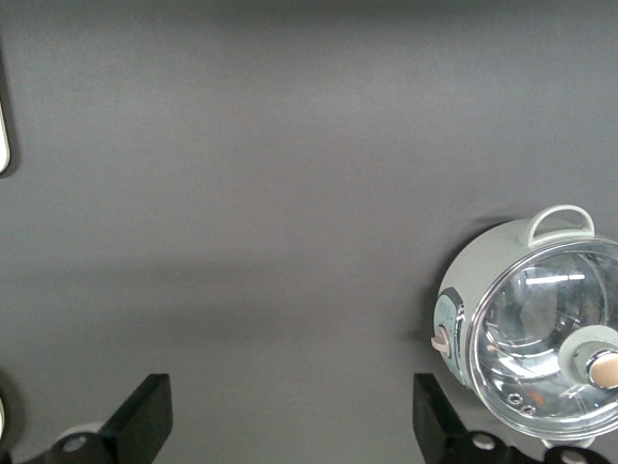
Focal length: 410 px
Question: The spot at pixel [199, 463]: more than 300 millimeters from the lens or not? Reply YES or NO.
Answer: YES.

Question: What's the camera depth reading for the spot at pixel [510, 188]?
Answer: About 547 millimeters.

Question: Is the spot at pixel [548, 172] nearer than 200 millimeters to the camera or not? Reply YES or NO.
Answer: NO.

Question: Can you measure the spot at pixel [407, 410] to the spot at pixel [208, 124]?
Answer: About 499 millimeters.

